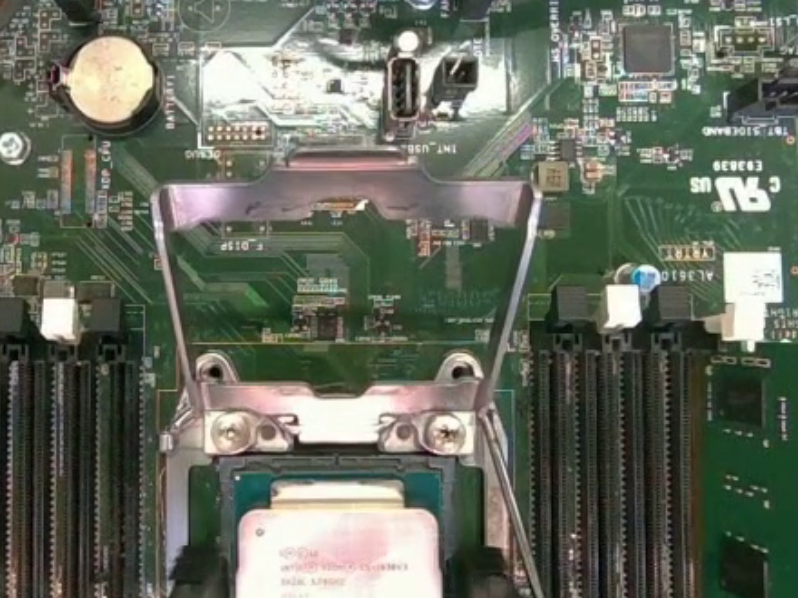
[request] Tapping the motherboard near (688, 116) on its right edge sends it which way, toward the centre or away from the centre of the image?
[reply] toward the centre
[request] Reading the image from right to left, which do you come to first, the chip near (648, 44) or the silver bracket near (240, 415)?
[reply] the chip
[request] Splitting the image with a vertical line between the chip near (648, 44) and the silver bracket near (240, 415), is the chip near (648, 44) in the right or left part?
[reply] right
